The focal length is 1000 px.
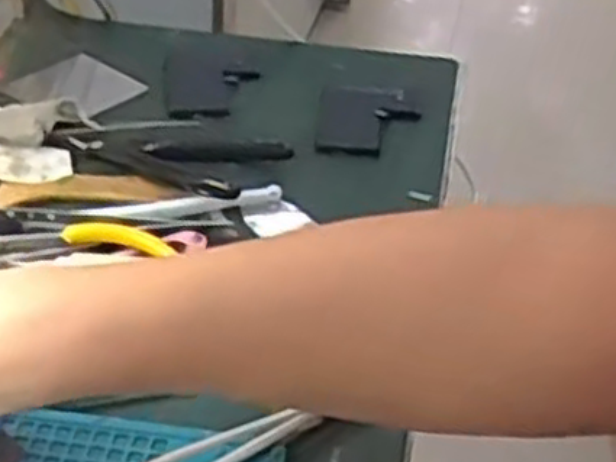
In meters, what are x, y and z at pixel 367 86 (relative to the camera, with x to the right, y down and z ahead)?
(0.036, -0.088, 0.626)

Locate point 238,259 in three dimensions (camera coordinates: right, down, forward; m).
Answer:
(-0.022, 0.009, 0.317)

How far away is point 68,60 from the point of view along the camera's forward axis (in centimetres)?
66.0

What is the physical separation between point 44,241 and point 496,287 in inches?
9.85

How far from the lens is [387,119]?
60.4 cm

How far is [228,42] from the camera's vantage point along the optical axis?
67.2 cm

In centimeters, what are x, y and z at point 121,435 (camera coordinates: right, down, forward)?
(-7.5, 8.2, 39.6)

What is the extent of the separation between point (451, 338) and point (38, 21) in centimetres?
46.7

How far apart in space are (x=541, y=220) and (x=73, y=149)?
0.308m

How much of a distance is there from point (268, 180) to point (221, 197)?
0.048 metres

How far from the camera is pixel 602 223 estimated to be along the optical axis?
0.326 metres

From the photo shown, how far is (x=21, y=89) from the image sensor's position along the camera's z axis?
0.642 m

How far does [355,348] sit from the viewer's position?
0.322 metres

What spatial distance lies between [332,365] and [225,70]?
1.151ft

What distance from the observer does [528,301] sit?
1.039ft

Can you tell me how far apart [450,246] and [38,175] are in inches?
11.11

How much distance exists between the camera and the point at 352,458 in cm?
39.6

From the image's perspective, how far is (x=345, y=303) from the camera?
0.319 meters
